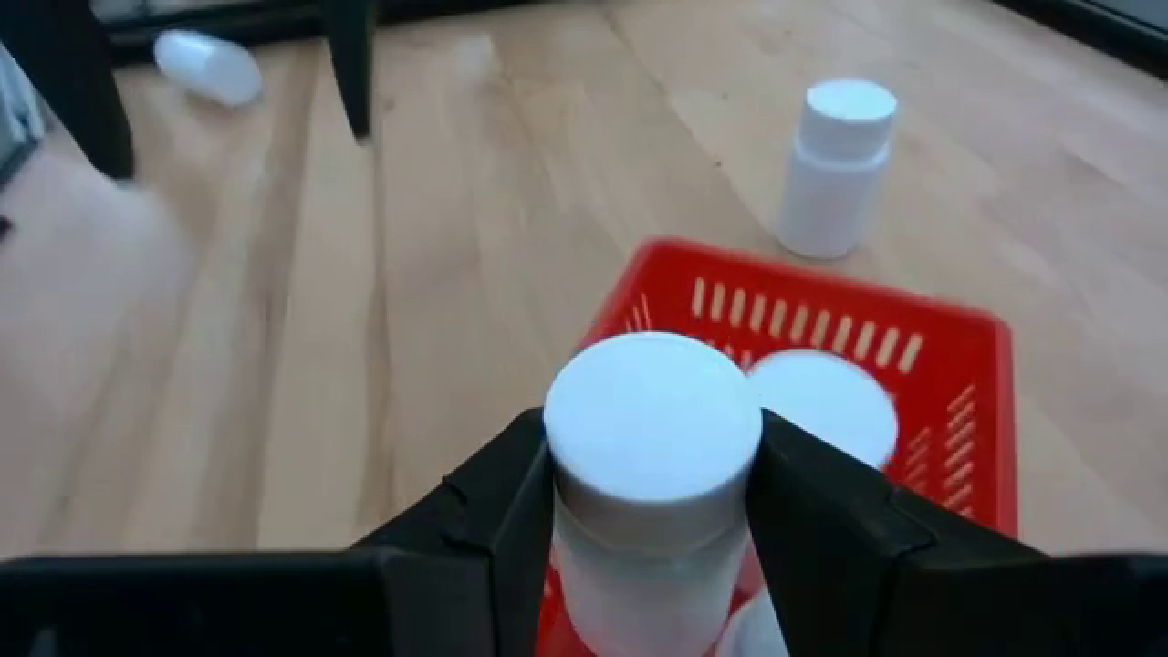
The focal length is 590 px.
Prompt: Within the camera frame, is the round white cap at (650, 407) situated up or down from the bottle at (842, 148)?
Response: down

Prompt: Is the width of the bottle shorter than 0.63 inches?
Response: nope

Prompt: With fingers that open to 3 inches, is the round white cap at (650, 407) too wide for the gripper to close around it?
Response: nope

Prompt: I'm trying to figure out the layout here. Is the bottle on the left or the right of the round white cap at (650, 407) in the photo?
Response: right

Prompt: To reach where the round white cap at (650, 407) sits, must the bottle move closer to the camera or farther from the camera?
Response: closer

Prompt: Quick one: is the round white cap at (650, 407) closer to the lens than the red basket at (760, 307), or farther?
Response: closer

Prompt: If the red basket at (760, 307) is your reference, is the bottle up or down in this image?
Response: up

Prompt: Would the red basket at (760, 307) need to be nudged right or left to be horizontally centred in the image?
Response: left

